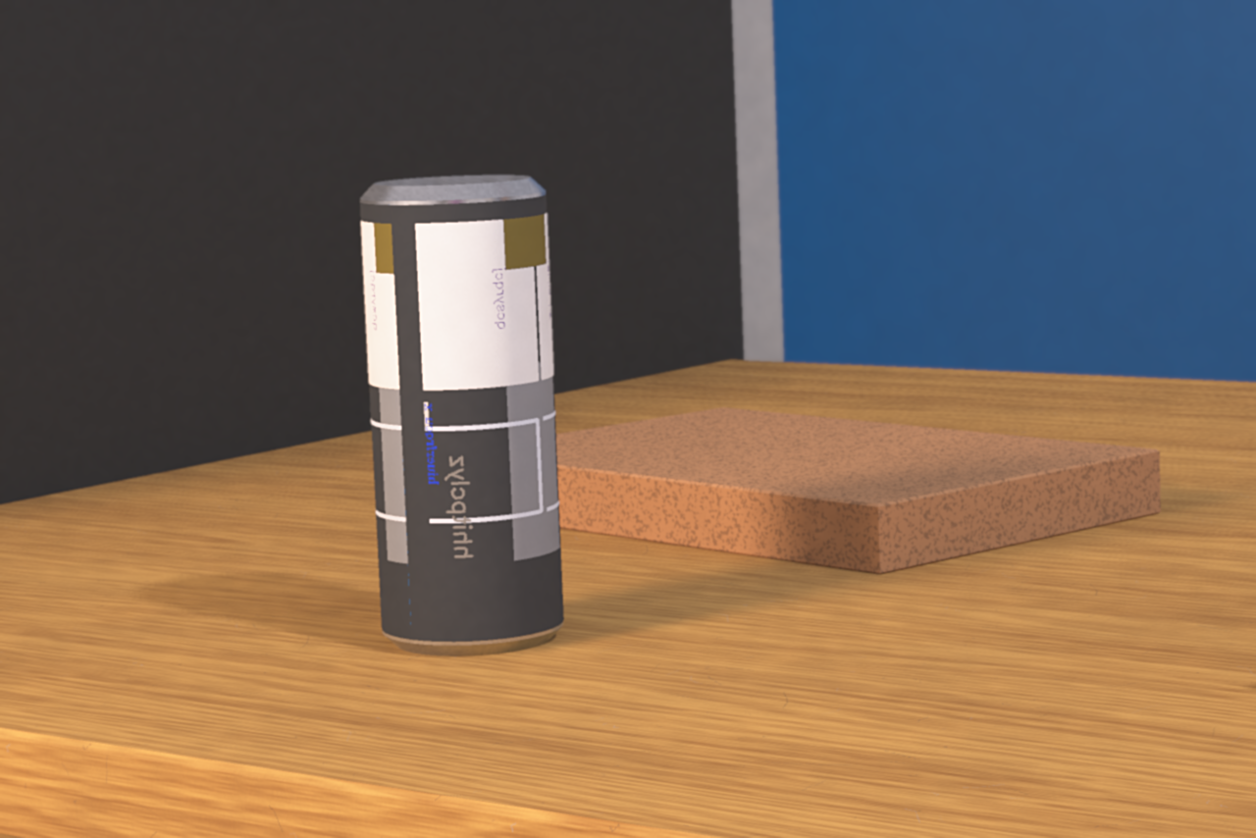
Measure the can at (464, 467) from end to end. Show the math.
Actual size ~ 13.5 cm
Edge pixels: (452, 177), (472, 654)
Size in the image = sqrt((472 - 452)**2 + (654 - 177)**2) = 477 px
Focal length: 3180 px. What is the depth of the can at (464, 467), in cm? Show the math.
Depth = focal length * actual size / size in the image = 3180 * 13.5 / 477 = 90.0 cm
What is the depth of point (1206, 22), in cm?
234.4
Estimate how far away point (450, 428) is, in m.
0.893
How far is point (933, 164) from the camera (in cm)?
249.8
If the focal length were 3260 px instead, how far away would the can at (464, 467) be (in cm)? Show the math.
Depth = focal length * actual size / size in the image = 3260 * 13.5 / 477 = 92.3 cm
